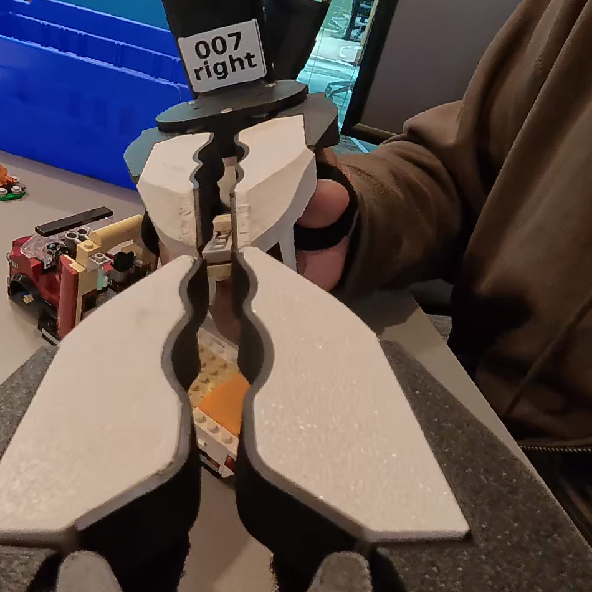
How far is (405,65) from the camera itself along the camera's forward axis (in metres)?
0.843

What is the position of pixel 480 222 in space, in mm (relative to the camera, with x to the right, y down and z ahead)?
(129, -53, 394)

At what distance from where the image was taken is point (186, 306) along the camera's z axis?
105 mm

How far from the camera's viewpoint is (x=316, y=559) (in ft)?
0.230

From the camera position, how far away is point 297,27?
0.964m

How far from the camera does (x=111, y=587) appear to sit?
0.054 meters

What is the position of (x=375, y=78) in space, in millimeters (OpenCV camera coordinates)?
(120, -358, 863)

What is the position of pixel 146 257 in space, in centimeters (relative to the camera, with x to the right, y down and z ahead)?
(-8.7, -2.1, 27.6)

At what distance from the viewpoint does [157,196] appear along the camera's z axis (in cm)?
16.4

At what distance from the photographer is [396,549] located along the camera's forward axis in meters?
0.065

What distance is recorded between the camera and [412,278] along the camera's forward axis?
415mm

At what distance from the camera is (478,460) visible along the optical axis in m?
0.077
